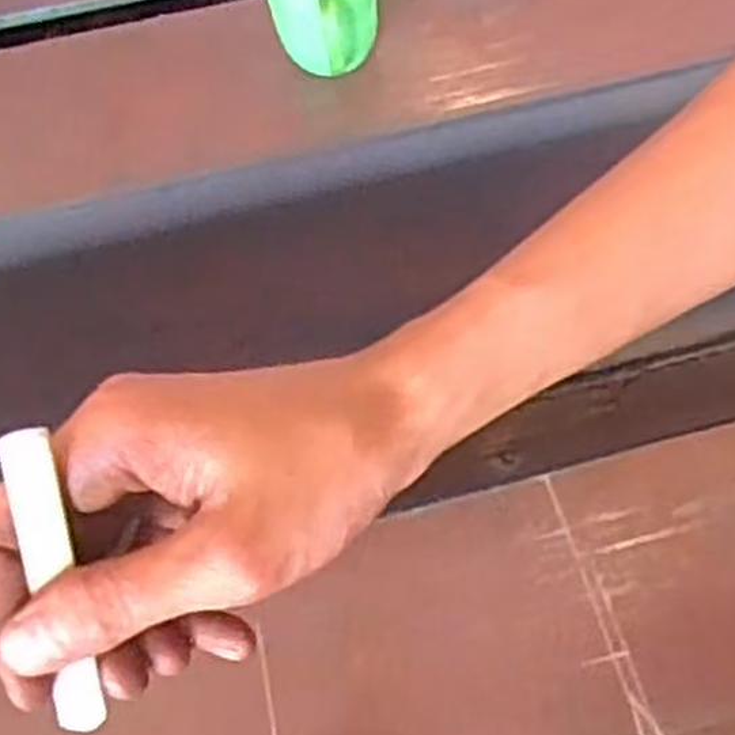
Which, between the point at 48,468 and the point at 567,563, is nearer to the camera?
the point at 48,468

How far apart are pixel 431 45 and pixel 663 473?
373 mm

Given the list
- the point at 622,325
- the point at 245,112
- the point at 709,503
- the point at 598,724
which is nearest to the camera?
the point at 622,325

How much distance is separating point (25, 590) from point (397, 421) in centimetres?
10.7

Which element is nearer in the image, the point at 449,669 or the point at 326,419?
the point at 326,419

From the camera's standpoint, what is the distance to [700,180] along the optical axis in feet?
1.019

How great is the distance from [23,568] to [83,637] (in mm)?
26

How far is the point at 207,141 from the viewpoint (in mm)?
660

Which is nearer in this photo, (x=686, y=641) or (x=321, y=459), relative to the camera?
(x=321, y=459)

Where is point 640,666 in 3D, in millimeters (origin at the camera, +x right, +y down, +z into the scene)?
(115, 125, 448)

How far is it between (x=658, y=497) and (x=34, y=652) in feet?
1.005

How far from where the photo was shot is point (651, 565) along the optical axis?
0.474m

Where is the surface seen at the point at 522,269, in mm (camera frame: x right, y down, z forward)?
(46, -29, 306)

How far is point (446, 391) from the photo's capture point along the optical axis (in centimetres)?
30.2

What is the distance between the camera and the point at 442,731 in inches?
17.49

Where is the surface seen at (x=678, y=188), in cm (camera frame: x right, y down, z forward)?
(9.5, -5.5, 31.2)

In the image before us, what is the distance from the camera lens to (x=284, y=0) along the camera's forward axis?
0.649 metres

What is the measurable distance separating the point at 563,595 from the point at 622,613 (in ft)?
0.087

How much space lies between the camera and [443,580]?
0.482 metres

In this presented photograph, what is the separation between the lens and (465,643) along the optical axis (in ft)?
1.525

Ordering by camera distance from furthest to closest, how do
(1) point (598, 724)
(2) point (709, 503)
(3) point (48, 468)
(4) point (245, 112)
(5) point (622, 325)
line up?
(4) point (245, 112) → (2) point (709, 503) → (1) point (598, 724) → (5) point (622, 325) → (3) point (48, 468)

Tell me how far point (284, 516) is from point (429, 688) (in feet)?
0.678

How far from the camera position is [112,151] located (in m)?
0.654
